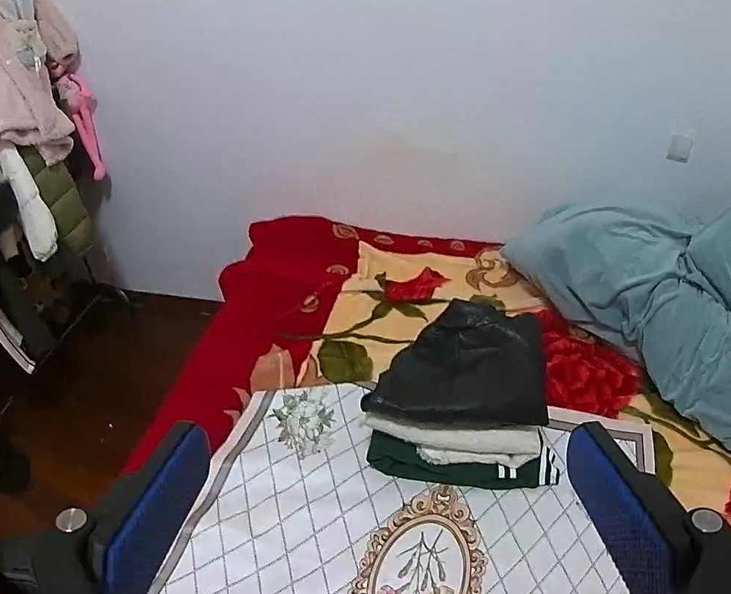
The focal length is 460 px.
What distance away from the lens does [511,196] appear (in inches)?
55.48

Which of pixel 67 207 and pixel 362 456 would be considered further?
pixel 67 207

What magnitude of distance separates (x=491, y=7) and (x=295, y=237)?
95.4cm

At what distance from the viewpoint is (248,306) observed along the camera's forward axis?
115.9 cm

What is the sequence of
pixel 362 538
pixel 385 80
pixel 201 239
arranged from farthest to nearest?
pixel 201 239, pixel 385 80, pixel 362 538

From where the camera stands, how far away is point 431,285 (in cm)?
128.7

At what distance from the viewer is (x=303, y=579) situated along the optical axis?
0.600 m

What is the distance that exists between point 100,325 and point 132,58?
113.0 cm

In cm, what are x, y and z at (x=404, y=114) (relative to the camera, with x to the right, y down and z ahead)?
(11.9, -57.1, 132.9)

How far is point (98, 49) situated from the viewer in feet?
4.306

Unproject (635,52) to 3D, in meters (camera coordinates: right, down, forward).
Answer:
(0.804, -0.736, 1.031)

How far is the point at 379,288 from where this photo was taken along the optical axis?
1257 mm

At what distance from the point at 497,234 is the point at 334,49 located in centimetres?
81.9

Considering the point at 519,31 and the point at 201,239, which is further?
the point at 201,239

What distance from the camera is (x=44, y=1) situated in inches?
43.07

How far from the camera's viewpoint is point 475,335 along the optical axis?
2.675 feet

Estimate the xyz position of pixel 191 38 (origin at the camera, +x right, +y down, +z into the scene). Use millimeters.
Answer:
(-599, -875, 1275)

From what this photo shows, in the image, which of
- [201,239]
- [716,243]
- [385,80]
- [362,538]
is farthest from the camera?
[201,239]

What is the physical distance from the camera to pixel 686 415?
0.862m

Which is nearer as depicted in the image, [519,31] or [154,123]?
[519,31]

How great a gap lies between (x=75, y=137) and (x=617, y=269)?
6.165ft

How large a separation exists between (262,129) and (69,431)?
125.8 centimetres

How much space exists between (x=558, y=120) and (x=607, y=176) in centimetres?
25.6
